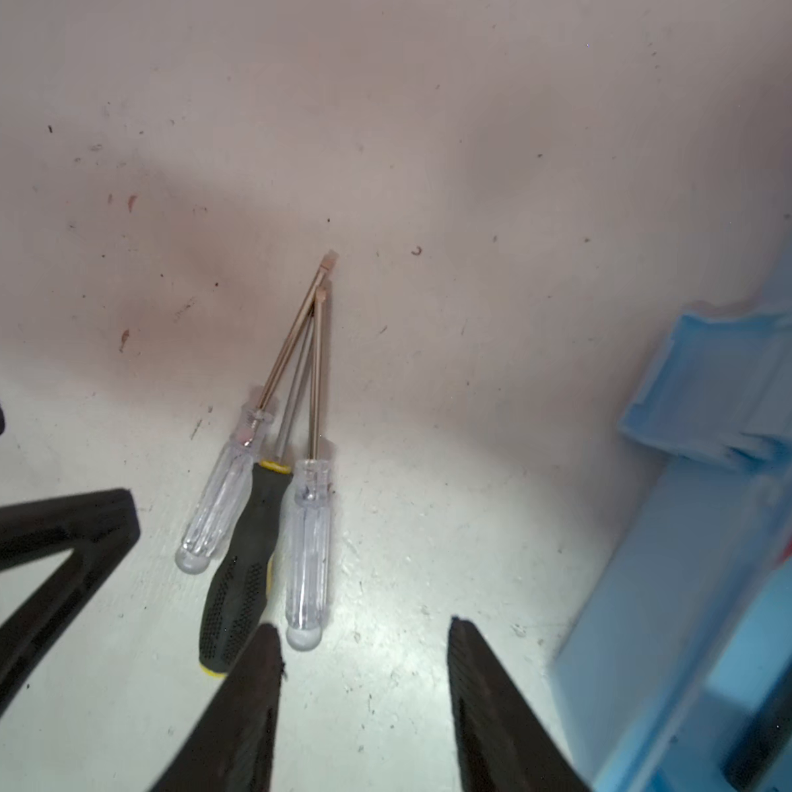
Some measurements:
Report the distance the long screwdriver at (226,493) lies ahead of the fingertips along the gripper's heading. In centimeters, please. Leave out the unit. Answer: 9.5
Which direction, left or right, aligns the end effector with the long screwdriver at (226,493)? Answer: left
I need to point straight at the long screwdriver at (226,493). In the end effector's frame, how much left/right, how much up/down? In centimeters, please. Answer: left by 5.5, then down by 3.7
